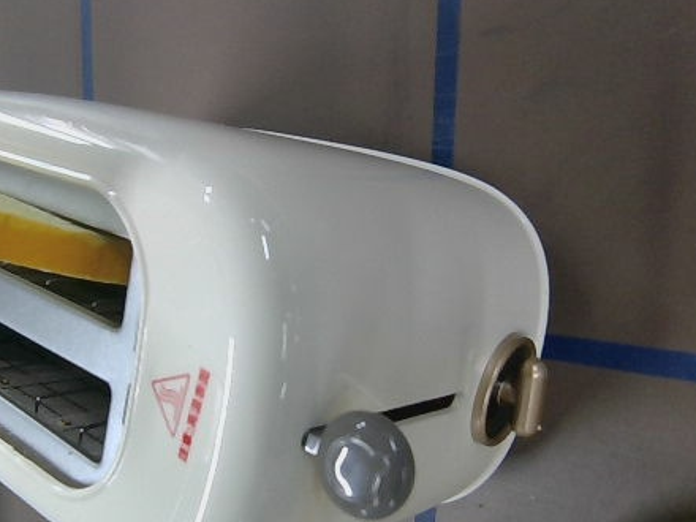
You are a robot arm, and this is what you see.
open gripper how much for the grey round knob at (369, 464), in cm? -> 2.2
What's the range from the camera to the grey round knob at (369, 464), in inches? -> 6.5
